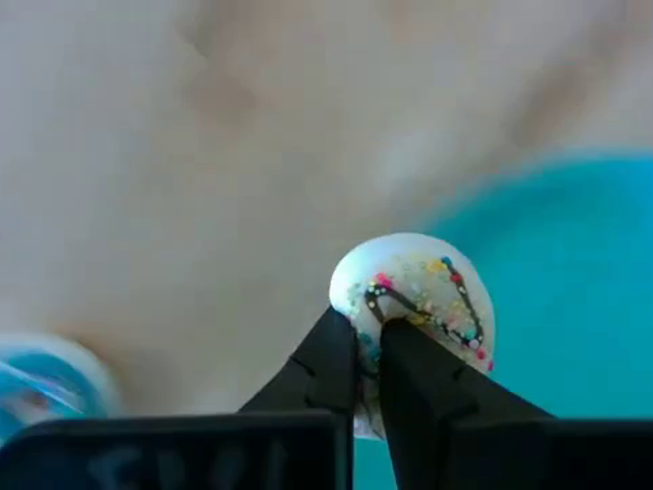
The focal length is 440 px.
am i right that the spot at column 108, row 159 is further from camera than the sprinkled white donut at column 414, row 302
Yes.

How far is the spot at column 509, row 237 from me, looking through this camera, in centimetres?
Approximately 17.8 cm.

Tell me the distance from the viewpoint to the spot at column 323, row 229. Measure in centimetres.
Approximately 17.9 cm.

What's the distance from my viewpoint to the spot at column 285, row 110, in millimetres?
Approximately 169 mm.

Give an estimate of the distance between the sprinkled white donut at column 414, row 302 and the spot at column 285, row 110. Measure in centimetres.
Approximately 10.1 cm.

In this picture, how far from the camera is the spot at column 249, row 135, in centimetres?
Approximately 17.0 cm.

